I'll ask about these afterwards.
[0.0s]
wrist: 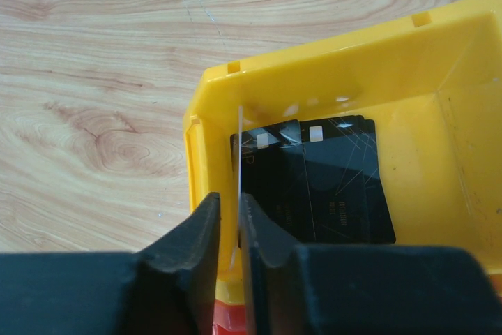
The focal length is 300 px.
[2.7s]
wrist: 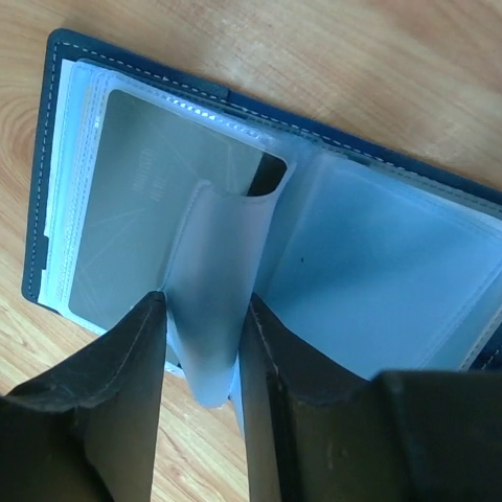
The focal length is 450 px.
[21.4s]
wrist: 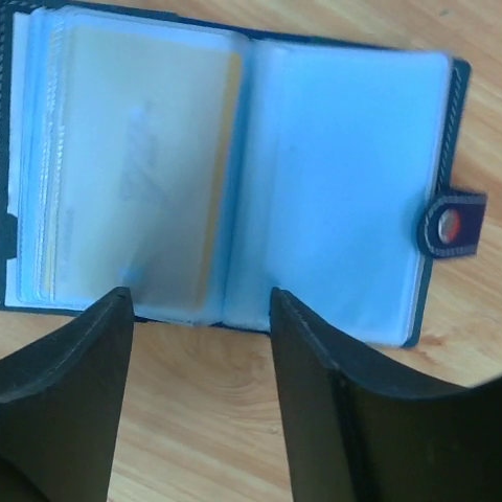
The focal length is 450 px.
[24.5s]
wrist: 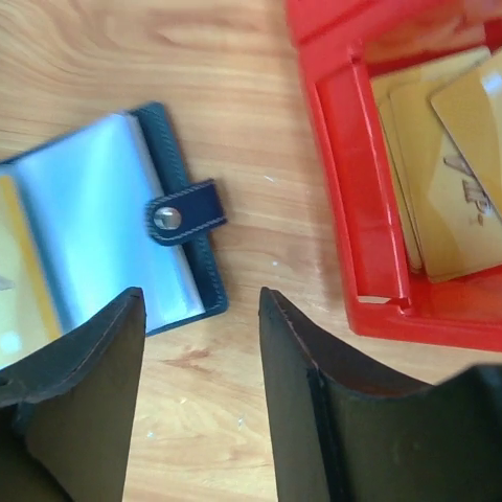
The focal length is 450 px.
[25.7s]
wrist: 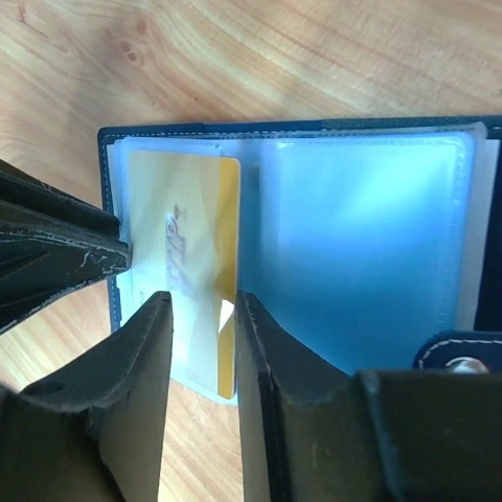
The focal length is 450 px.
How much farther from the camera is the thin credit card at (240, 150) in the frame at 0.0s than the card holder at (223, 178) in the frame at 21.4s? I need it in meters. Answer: 0.071
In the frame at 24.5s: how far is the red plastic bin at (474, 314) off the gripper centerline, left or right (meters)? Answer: right by 0.099
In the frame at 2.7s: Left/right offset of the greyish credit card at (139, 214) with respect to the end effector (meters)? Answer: left by 0.013
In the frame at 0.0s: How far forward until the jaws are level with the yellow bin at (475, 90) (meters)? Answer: 0.043
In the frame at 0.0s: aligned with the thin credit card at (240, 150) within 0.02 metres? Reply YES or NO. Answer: NO
